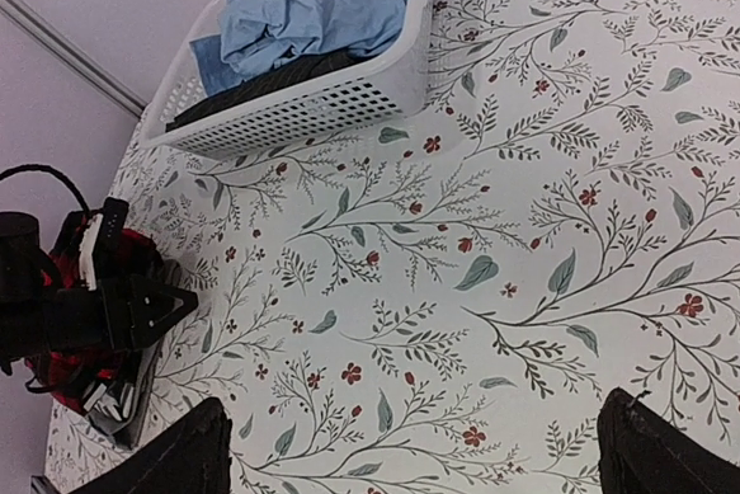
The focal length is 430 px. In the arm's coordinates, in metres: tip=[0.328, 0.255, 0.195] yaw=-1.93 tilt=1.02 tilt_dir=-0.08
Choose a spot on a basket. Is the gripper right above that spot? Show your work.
Basket: at (385, 86)
Where the gripper would land: (538, 418)
Offset right in the picture ~ -0.074 m
Offset up in the picture ~ 0.245 m
Picture right, in the arm's axes = (cos(yaw), sin(yaw)) = (cos(-1.93), sin(-1.93)) = (-0.352, -0.936)
Picture up, in the arm's axes = (-sin(yaw), cos(yaw)) = (0.936, -0.352)
Move = offset right * picture right + offset up * picture up = -0.074 * (-0.352, -0.936) + 0.245 * (0.936, -0.352) = (0.255, -0.017) m
New position = tip + move = (0.328, 0.255) + (0.255, -0.017) = (0.583, 0.238) m
Distance to move = sqrt(0.255**2 + (-0.017)**2) = 0.256 m
Lined up (within 0.02 m)? 0.256 >= 0.02, so no
